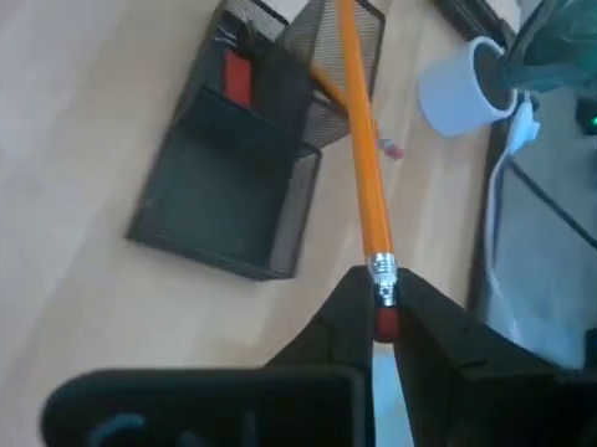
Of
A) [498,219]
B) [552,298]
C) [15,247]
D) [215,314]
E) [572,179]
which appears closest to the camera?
[15,247]

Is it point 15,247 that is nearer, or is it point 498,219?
point 15,247

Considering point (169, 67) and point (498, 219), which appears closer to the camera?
point (169, 67)

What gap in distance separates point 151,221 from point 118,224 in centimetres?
2.0

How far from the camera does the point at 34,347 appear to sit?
9.41 inches

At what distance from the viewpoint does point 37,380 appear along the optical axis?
237mm

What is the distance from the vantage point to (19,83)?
0.849ft

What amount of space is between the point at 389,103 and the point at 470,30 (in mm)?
205

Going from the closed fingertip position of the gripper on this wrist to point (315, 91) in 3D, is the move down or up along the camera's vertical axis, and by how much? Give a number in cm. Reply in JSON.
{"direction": "up", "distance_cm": 11.6}

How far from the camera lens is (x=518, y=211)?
2129mm

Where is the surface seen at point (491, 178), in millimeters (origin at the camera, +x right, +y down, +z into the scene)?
(239, -56, 483)

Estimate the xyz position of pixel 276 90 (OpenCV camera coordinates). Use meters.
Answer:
(-0.017, -0.108, 0.330)

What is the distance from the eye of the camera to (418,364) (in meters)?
0.065

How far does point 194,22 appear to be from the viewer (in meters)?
0.328

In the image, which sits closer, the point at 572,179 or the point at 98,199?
the point at 98,199

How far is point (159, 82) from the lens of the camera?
0.306 meters

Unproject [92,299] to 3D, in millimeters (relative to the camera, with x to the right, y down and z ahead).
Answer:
(-125, 47, 259)

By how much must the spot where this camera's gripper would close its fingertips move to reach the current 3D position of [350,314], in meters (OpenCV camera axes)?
(-0.010, -0.002, -0.033)

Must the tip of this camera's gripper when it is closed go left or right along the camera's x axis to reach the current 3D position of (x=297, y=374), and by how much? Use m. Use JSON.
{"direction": "left", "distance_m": 0.020}

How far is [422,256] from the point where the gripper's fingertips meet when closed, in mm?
342

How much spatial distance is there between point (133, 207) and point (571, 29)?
391 millimetres

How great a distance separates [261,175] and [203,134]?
0.055 meters

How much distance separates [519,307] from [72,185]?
219.3 centimetres

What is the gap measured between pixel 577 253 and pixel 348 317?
297.7 centimetres

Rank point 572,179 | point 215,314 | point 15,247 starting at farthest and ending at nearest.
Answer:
point 572,179, point 215,314, point 15,247

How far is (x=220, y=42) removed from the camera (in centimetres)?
33.7

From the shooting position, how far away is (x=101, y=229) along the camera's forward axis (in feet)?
0.881
